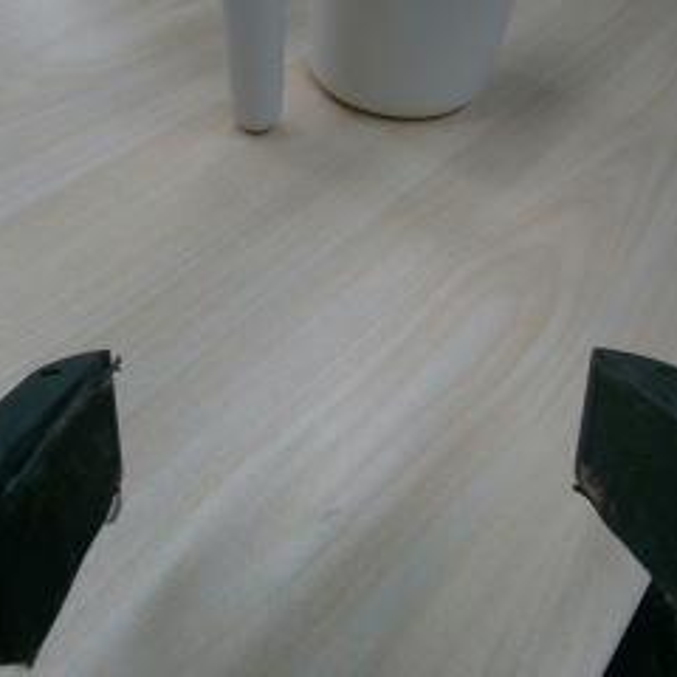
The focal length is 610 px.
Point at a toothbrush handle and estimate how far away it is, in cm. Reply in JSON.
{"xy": [246, 60], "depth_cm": 19.1}
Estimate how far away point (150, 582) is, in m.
0.123
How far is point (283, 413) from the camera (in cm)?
14.8
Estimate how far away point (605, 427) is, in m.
0.087
